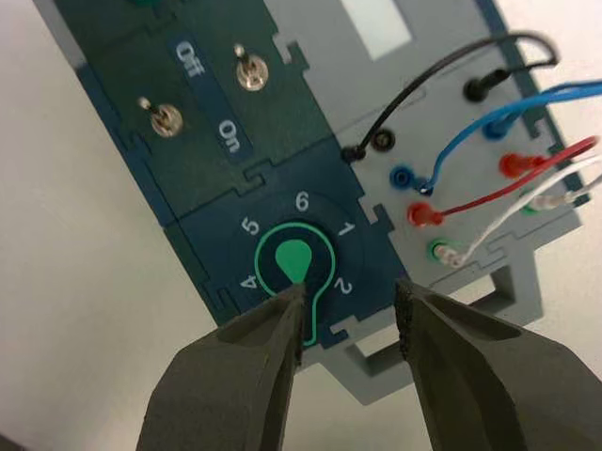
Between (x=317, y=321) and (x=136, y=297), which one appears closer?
(x=317, y=321)

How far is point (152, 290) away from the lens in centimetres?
32.6

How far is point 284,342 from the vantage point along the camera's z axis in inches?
3.71

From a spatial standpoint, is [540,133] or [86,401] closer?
[540,133]

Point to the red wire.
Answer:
(421, 215)

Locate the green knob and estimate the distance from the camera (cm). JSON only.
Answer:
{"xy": [293, 263], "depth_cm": 20.5}

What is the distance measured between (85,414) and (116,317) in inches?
3.54

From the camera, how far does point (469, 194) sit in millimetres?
214

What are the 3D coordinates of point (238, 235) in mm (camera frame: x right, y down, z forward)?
(-34, 6, 227)

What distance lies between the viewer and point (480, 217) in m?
0.215

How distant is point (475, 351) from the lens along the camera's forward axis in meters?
0.080

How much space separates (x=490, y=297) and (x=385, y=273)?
0.069m

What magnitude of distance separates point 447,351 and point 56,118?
0.333m

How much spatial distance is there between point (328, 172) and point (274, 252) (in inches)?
2.12

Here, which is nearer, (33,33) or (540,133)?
(540,133)

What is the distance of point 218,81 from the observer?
0.725ft

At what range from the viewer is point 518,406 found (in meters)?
0.067

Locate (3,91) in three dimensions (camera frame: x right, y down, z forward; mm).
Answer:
(-225, -102, 317)

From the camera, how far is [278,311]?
0.108m
